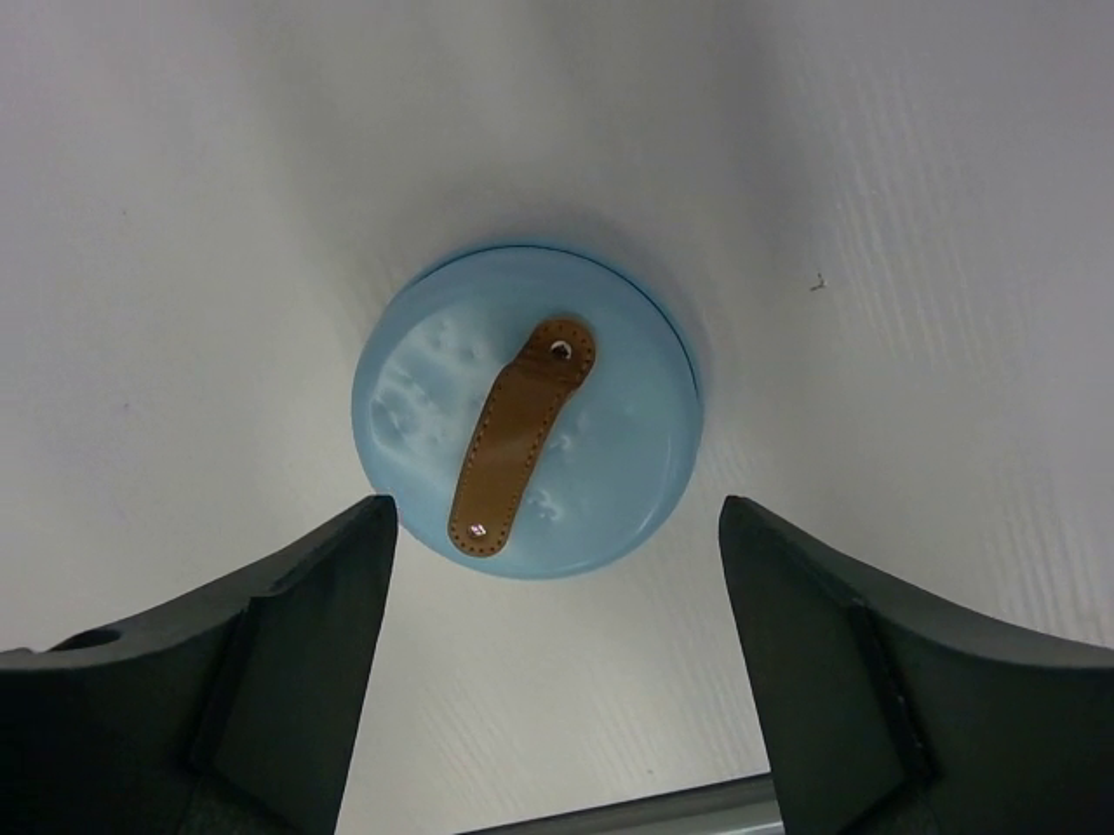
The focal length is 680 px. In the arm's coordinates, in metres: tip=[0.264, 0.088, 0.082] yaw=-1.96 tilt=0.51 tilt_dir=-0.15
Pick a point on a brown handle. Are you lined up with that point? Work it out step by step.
Brown handle: pixel (554, 360)
Where the gripper would land: (580, 427)
Error right in the image ≈ -0.007 m
Error up in the image ≈ 0.021 m
Image right, in the arm's axes = (cos(yaw), sin(yaw)) = (cos(-1.96), sin(-1.96)) = (-0.379, -0.925)
Image up, in the arm's axes = (-sin(yaw), cos(yaw)) = (0.925, -0.379)
Move = error right × image right + error up × image up = -0.007 × (-0.379, -0.925) + 0.021 × (0.925, -0.379) = (0.022, -0.001) m
Goal = tip + move = (0.264, 0.088) + (0.022, -0.001) = (0.286, 0.087) m
Length of the move = √(0.022² + (-0.001)²) = 0.022 m
Lined up (within 0.02 m)? 0.022 ≥ 0.02, so no
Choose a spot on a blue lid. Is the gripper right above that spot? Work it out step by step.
Blue lid: pixel (613, 470)
Where the gripper would land: (580, 427)
Error right in the image ≈ 0.009 m
Error up in the image ≈ -0.014 m
Image right, in the arm's axes = (cos(yaw), sin(yaw)) = (cos(-1.96), sin(-1.96)) = (-0.379, -0.925)
Image up, in the arm's axes = (-sin(yaw), cos(yaw)) = (0.925, -0.379)
Move = error right × image right + error up × image up = 0.009 × (-0.379, -0.925) + (-0.014) × (0.925, -0.379) = (-0.016, -0.003) m
Goal = tip + move = (0.264, 0.088) + (-0.016, -0.003) = (0.248, 0.085) m
Length of the move = √((-0.016)² + (-0.003)²) = 0.016 m
Lined up (within 0.02 m)? 0.016 < 0.02, so yes
